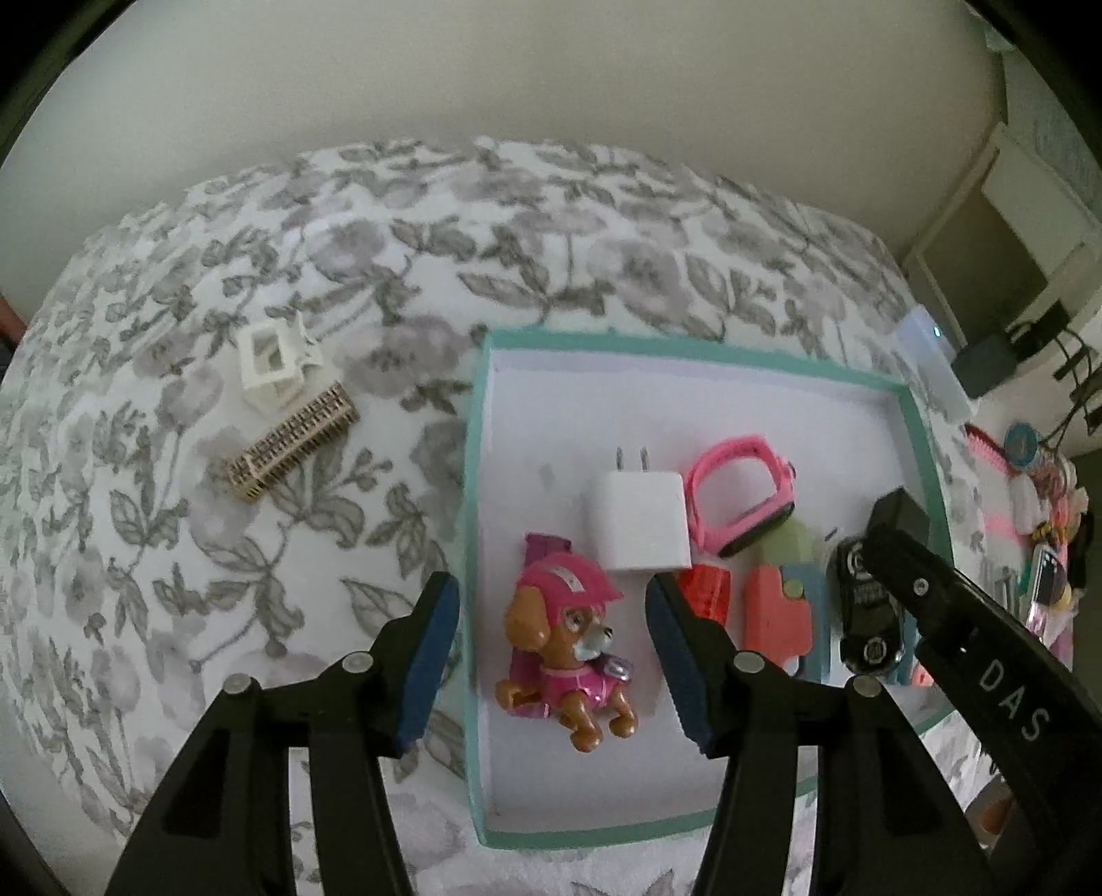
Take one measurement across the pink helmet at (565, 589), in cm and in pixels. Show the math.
Physical size: about 2.4 cm
Endpoints: (545, 606), (598, 563)
Size in pixels = sqrt((598 - 545)^2 + (606 - 563)^2) = 68 px
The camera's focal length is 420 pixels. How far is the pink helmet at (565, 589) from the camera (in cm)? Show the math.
Distance = focal length * physical size / size in pixels = 420 * 2.4 / 68 = 14.8 cm
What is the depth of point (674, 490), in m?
0.177
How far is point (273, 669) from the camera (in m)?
0.160
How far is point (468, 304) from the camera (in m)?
0.240
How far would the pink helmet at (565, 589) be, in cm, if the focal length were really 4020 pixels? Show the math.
Distance = focal length * physical size / size in pixels = 4020 * 2.4 / 68 = 141.9 cm
